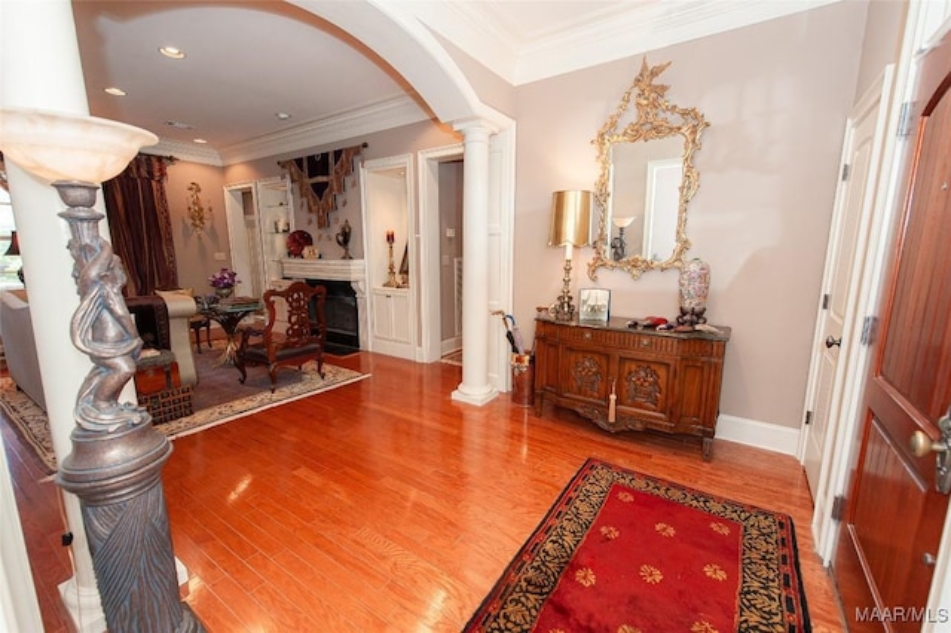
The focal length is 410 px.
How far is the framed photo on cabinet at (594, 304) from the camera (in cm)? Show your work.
Endpoints: (594, 288), (594, 325)
Real span ≈ 27.6 cm
Span in the image = 325 - 288 = 37 px
Distance from the camera = focal length · real span / span in the image = 410 · 27.6 / 37 = 305.8 cm
